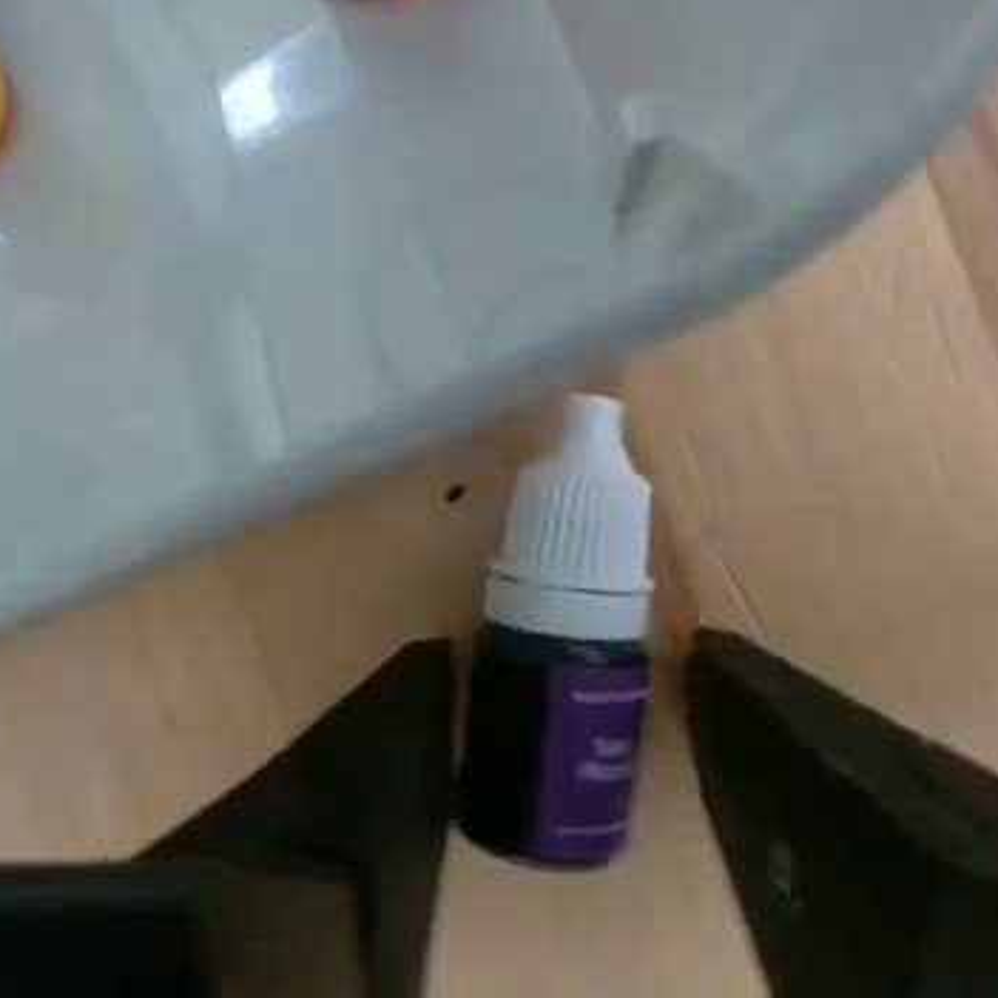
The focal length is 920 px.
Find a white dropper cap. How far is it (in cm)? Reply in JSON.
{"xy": [570, 584], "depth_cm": 9.7}
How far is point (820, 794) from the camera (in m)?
0.073
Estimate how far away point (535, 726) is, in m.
0.095
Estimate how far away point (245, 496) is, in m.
0.110
